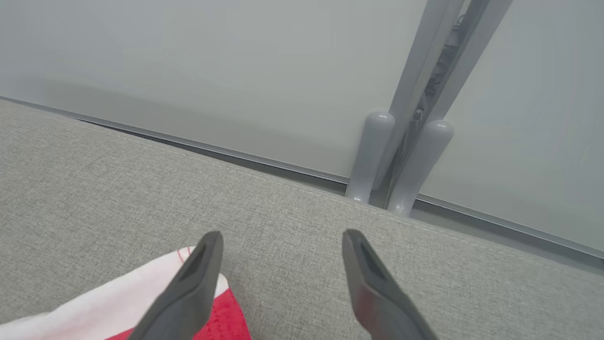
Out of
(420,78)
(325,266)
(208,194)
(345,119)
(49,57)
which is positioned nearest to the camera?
(325,266)

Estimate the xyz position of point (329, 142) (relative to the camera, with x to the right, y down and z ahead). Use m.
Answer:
(0.042, -0.041, 0.490)

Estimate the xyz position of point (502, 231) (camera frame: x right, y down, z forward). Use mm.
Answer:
(347, 107, 530)

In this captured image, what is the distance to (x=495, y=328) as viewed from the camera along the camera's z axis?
15.3 centimetres

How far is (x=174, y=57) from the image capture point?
1.535 ft

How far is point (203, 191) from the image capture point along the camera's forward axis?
0.210m

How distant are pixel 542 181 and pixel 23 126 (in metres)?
0.612

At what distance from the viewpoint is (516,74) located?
0.346 m

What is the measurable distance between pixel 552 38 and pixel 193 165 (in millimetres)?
354

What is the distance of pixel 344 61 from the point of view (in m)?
0.387

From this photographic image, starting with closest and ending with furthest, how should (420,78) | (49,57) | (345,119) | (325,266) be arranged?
(325,266) → (420,78) → (345,119) → (49,57)

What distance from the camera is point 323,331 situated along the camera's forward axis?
0.475ft

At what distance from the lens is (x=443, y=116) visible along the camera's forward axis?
0.404 m

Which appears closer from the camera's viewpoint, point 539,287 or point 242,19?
point 539,287

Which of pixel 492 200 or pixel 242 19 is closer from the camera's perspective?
pixel 242 19

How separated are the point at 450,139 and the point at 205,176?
33.9cm

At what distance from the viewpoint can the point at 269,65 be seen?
0.426 m

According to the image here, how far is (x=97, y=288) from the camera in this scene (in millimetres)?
145

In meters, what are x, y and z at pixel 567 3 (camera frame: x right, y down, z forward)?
(0.232, -0.146, 0.289)

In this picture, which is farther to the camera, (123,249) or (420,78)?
(420,78)

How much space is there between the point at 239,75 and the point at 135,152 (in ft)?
0.822

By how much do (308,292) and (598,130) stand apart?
0.395 metres

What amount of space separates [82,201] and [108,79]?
44.9 cm
